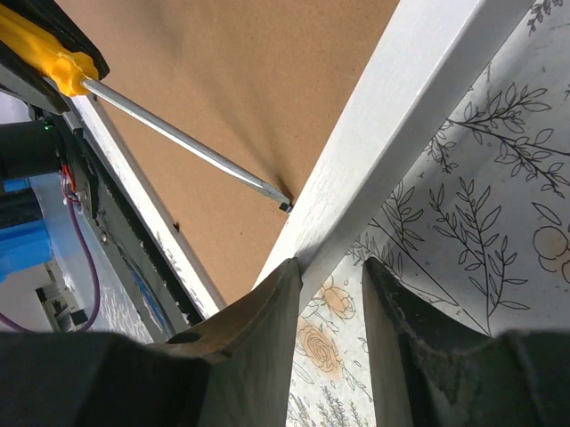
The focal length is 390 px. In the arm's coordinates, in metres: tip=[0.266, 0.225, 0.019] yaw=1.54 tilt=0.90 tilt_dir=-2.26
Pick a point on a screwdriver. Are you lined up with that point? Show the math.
Screwdriver: at (65, 66)
Spot straight below the gripper: (330, 265)
Error right in the picture ≈ -0.083 m
Error up in the picture ≈ 0.073 m
Picture right, in the arm's axes = (cos(yaw), sin(yaw)) = (cos(1.54), sin(1.54)) = (0.031, 1.000)
Picture up, in the arm's axes = (-sin(yaw), cos(yaw)) = (-1.000, 0.031)
Move = error right * picture right + error up * picture up = -0.083 * (0.031, 1.000) + 0.073 * (-1.000, 0.031) = (-0.076, -0.081) m
Target = tip + move = (0.266, 0.225) + (-0.076, -0.081) = (0.190, 0.144) m
Length of the move = sqrt((-0.076)^2 + (-0.081)^2) = 0.111 m
Lined up (within 0.02 m)? 0.111 >= 0.02, so no
